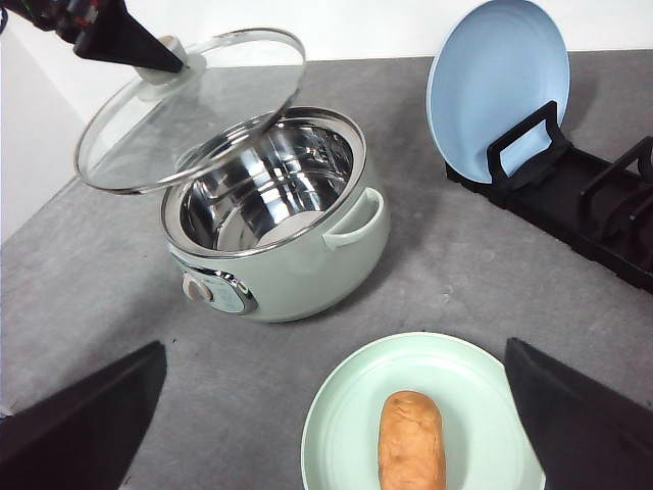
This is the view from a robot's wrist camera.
- Pixel column 12, row 150 further away than pixel column 49, row 358?
- Yes.
- From the camera's viewpoint, is pixel column 484, row 427 closer in than pixel column 588, row 255?
- Yes.
- From where this photo was taken, how far away is pixel column 286, row 214?
- About 60.8 centimeters from the camera.
- Estimate the camera's range to pixel column 533, row 213.
- Depth: 51.6 centimeters.
- How long would a straight line from pixel column 484, row 427 to pixel column 588, row 255 be?
- ~21.0 centimeters
